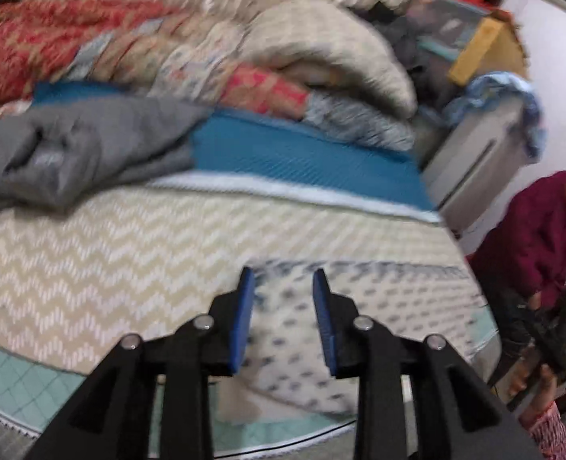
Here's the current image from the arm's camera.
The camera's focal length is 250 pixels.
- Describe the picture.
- A black gripper with blue pads points toward a spotted cloth on a bed, with a grey cloth and a pile of patterned bedding farther back and a person partly visible at the right.
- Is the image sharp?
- No, it's blurry
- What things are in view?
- A bed with a patterned cover, a spotted cloth, a grey cloth, piled quilts, assorted items behind, part of a person, and black and blue gripper fingers.
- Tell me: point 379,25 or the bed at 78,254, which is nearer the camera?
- the bed at 78,254
